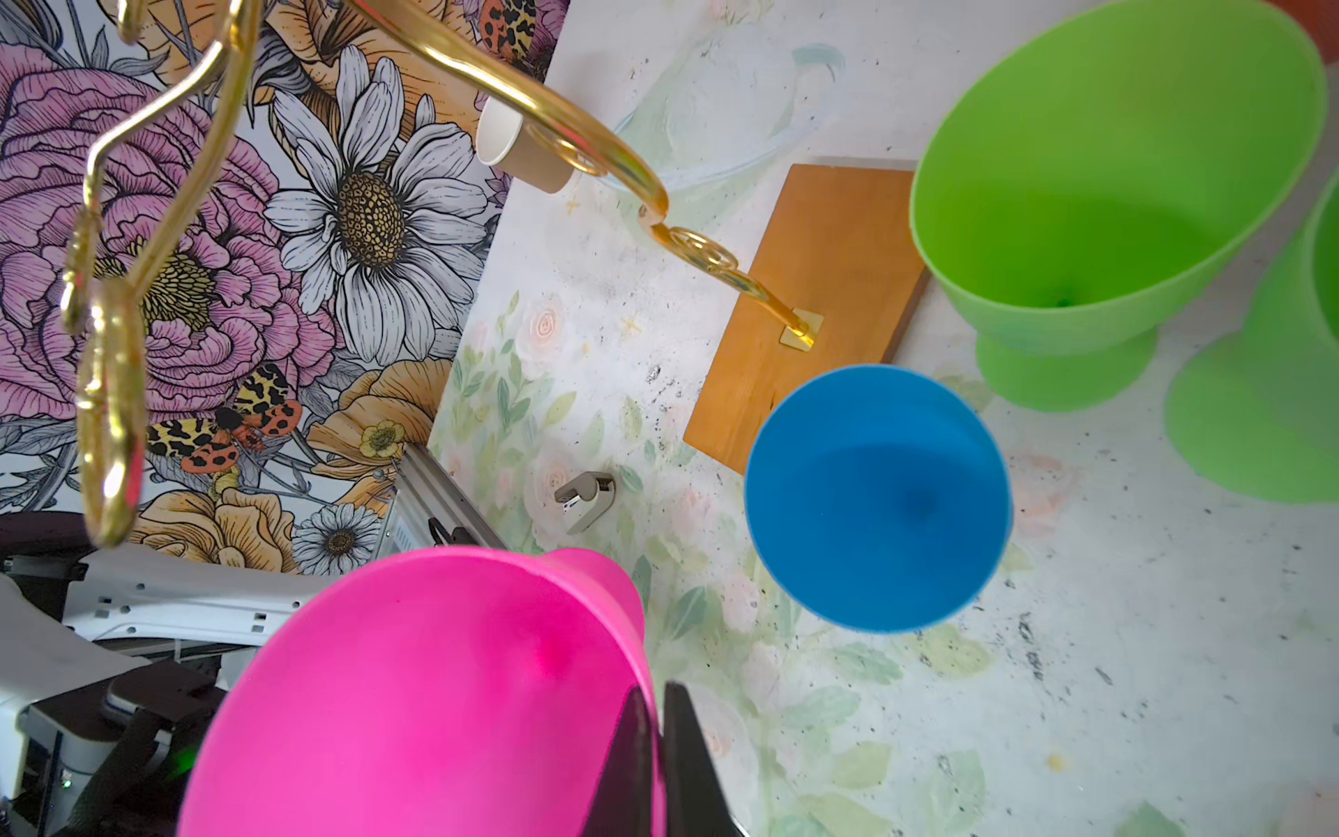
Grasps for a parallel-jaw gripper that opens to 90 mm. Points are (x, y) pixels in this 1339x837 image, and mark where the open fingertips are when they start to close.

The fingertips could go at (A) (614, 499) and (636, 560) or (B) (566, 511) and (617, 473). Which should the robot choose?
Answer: B

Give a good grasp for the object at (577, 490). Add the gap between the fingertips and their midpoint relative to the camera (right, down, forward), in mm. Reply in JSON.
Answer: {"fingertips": [[575, 469], [603, 531]], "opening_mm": 72, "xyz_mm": [-66, 52, 462]}

